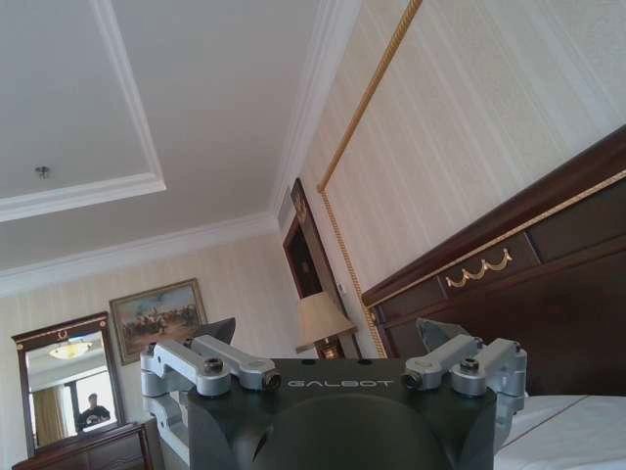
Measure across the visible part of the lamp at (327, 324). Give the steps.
True size ≈ 34.8 cm
Edges: (301, 325), (353, 324)
Size in the image = √((353 - 301)² + (325 - 324)²) = 52 px
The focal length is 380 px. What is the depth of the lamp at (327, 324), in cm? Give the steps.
Depth = focal length × true size / size in the image = 380 × 34.8 / 52 = 254.3 cm
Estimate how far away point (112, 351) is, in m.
3.44
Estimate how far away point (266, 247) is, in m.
4.09
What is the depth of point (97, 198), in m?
2.88
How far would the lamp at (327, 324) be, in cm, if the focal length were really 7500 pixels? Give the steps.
Depth = focal length × true size / size in the image = 7500 × 34.8 / 52 = 5019.2 cm
